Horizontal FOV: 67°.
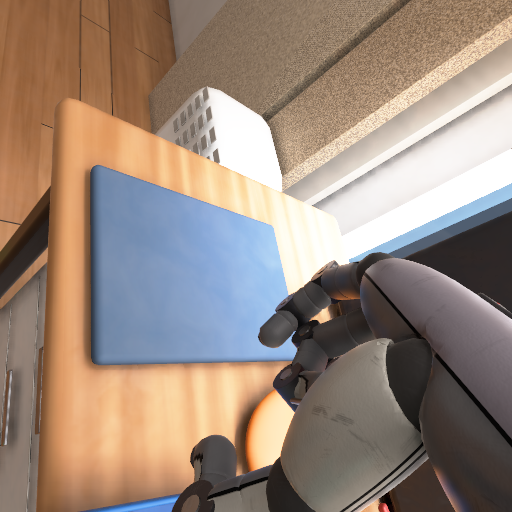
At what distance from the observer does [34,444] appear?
1.852 feet

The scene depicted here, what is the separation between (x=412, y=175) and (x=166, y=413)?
0.91 m

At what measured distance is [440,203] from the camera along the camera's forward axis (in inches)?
35.19

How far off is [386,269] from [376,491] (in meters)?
0.05

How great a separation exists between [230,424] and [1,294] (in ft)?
1.92

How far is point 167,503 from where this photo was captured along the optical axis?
312 mm

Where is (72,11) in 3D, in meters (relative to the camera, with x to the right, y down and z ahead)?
(-0.787, -1.049, 1.655)

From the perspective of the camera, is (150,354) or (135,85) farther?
(135,85)

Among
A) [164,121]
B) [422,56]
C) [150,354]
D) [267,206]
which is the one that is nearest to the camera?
[150,354]

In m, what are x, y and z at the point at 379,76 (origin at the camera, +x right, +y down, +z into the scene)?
(0.296, -0.430, 0.923)

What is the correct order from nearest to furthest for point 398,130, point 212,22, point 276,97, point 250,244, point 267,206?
point 250,244, point 267,206, point 398,130, point 276,97, point 212,22

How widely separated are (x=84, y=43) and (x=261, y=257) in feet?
5.15

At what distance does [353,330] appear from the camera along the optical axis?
0.14 m

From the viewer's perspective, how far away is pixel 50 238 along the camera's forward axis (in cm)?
38.8

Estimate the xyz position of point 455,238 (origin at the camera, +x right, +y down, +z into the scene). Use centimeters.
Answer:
(26.1, -2.3, 50.4)

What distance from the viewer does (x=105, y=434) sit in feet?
1.09

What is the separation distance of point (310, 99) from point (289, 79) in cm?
12.7

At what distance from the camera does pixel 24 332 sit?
687 mm

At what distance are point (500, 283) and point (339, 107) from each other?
2.229ft

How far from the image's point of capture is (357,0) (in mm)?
1013

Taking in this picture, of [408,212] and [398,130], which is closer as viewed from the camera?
[408,212]

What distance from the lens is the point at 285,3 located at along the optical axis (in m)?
1.22

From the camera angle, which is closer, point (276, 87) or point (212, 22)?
point (276, 87)
